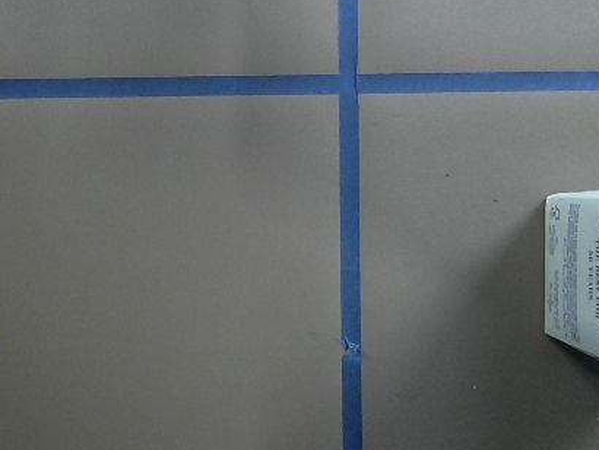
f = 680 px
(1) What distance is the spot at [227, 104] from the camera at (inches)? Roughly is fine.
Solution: 13 in
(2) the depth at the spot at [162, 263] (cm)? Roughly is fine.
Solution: 34 cm
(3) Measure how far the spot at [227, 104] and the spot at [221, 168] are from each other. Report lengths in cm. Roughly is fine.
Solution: 3 cm
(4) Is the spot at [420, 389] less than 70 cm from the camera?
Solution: yes
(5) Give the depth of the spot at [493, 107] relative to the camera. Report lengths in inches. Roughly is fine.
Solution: 14 in
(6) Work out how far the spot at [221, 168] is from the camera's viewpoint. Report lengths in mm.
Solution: 337 mm
